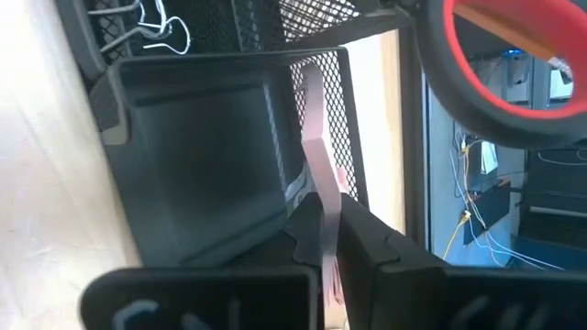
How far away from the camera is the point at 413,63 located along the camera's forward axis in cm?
26.1

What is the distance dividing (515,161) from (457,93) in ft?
12.221

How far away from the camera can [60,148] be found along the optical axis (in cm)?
11.1

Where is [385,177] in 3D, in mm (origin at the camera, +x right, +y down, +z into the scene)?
(82, 10, 260)

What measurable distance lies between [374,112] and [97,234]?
20.5cm

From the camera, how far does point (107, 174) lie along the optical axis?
0.402ft

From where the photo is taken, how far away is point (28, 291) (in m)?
0.108

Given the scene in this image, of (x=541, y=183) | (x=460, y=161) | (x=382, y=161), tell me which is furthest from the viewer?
(x=541, y=183)

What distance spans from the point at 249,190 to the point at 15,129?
9.9 centimetres

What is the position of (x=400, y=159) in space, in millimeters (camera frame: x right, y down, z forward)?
(100, -5, 274)

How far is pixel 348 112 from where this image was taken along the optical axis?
0.156m

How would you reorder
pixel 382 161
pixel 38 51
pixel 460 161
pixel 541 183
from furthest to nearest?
pixel 541 183
pixel 460 161
pixel 382 161
pixel 38 51

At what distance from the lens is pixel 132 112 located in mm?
123

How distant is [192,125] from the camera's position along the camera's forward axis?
0.141m

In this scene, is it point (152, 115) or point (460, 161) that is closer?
point (152, 115)

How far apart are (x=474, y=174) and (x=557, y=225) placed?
1.622 m

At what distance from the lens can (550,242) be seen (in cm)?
327.6

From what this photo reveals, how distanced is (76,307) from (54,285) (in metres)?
0.105

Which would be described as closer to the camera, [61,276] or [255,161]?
[61,276]

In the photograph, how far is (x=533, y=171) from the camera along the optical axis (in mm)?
3012

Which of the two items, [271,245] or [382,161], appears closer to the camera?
[271,245]

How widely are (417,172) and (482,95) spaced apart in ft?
0.714

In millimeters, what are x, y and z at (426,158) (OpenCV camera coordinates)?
(125, -7, 275)
